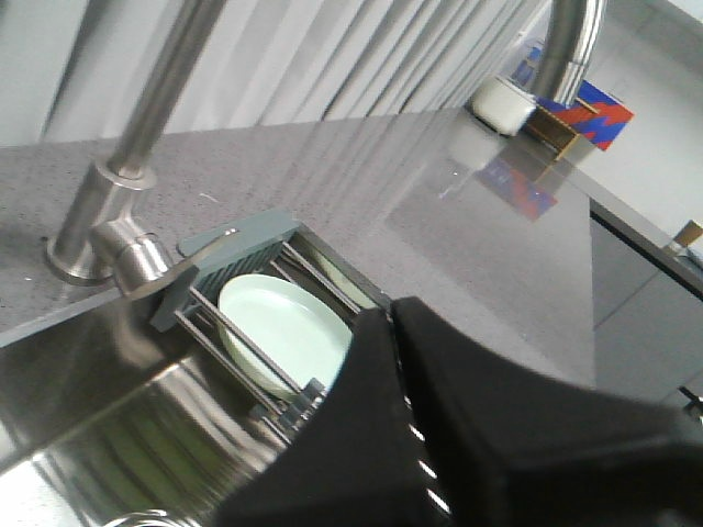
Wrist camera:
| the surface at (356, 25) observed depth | 818 mm. |
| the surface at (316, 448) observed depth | 68 mm. |
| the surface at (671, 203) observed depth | 2189 mm. |
